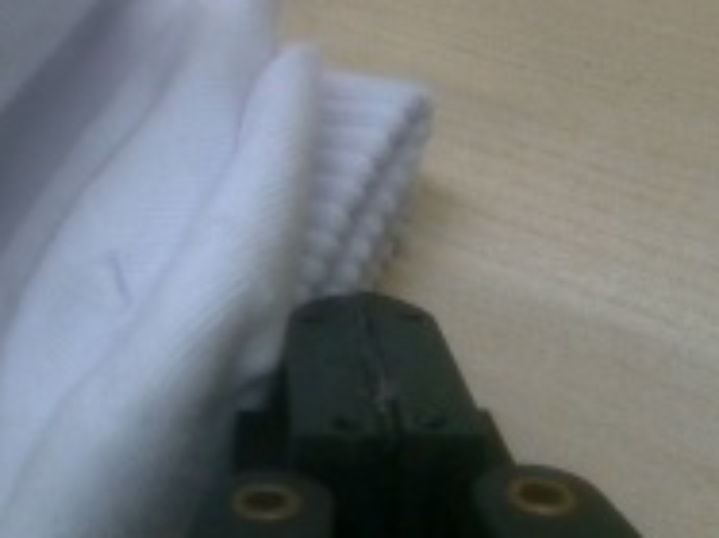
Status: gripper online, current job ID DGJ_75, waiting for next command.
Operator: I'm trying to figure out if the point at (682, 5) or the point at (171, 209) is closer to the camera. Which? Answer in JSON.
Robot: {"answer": "point at (171, 209)"}
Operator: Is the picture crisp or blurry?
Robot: Blurry, with soft focus.
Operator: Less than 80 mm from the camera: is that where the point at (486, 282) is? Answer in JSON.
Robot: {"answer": false}
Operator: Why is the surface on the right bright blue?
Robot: The surface on the right isn't blue; it's a pale tan with a wood-like look.
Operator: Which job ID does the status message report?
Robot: The status message reports job ID DGJ_75.
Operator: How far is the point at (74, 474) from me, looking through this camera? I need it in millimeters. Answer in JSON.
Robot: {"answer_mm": 76}
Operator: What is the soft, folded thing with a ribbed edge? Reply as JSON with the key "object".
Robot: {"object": "white knitted fabric item"}
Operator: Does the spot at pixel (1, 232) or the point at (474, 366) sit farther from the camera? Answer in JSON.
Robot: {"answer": "point at (474, 366)"}
